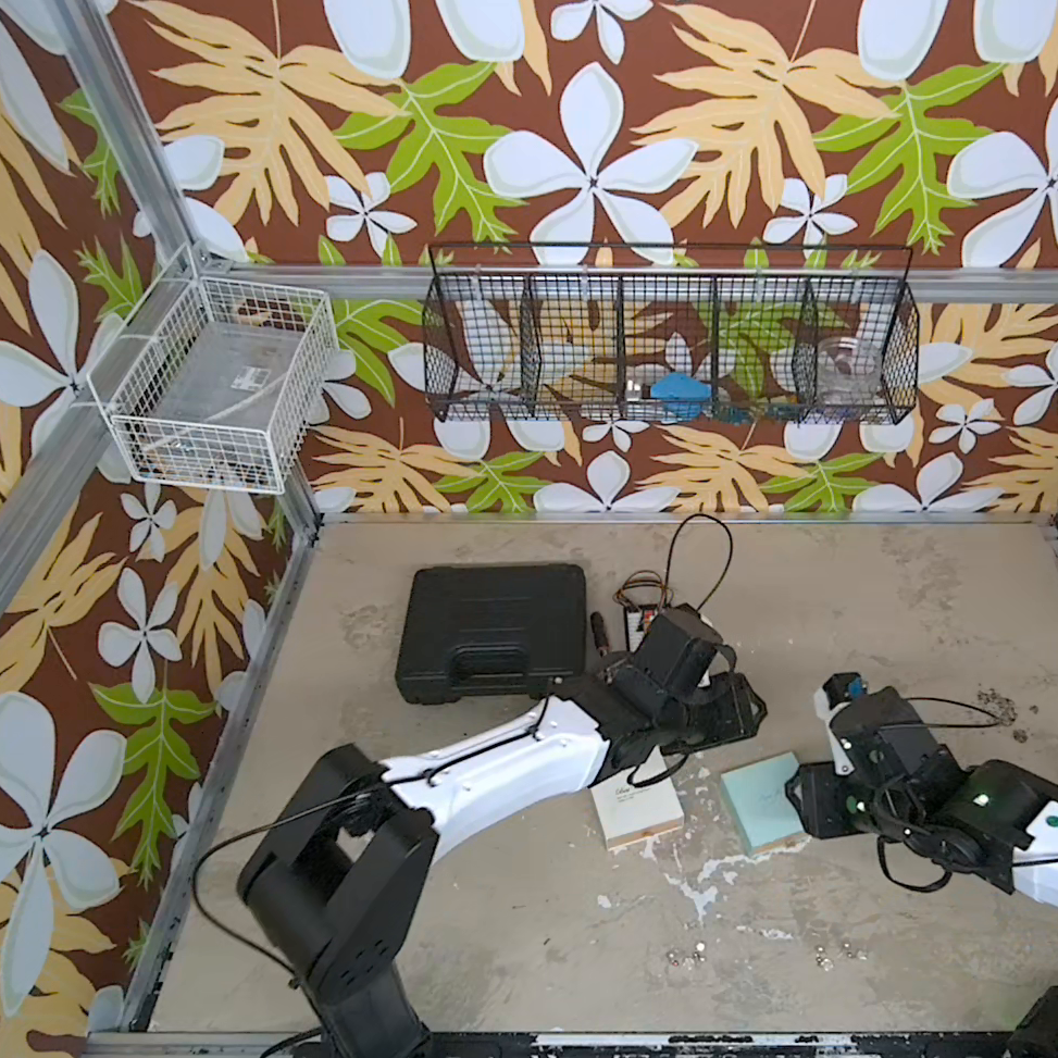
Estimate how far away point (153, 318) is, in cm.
85.7
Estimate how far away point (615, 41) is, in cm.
76.7
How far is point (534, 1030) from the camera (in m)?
0.79
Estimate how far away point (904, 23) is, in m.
0.76
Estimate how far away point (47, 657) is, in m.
0.73
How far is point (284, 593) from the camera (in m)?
1.20
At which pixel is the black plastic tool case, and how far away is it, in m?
(470, 629), 1.035 m
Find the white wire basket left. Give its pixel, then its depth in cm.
(212, 382), 86.1 cm
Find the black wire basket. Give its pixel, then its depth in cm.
(547, 334), 100.7 cm
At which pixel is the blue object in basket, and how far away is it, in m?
(684, 395), 0.965 m
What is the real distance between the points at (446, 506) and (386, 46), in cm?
62.7
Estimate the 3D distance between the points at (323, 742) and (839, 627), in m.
0.69
